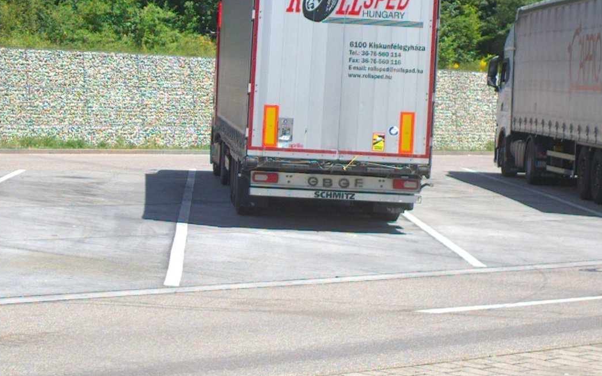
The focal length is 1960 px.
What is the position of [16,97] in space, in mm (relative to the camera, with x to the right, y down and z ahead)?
(-7372, -2347, 50768)

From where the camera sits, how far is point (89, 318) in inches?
614

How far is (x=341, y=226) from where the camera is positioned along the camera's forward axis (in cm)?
2763

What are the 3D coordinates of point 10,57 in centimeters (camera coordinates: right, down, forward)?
(-754, -336, 5074)

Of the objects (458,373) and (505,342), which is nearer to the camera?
(458,373)

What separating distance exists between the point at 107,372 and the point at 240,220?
1603 cm

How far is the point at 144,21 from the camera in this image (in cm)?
5799

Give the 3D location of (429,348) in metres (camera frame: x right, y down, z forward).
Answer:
(0.88, 1.09, 13.53)

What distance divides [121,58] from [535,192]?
59.2ft

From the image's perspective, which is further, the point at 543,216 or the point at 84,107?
the point at 84,107

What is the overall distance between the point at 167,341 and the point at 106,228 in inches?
458

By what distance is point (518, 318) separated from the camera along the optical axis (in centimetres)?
1607

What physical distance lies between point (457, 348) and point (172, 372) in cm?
255

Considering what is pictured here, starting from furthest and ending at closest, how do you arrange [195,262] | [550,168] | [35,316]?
[550,168]
[195,262]
[35,316]

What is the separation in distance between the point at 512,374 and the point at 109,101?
139 ft

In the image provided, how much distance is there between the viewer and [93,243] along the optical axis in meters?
23.1

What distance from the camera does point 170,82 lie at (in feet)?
180

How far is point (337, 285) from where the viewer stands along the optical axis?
64.2 feet

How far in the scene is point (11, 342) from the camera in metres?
13.7

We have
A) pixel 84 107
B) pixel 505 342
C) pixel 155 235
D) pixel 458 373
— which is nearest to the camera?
pixel 458 373

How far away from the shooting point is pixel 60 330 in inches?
573

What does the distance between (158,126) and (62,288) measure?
3579 centimetres

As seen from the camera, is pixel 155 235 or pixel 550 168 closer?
pixel 155 235
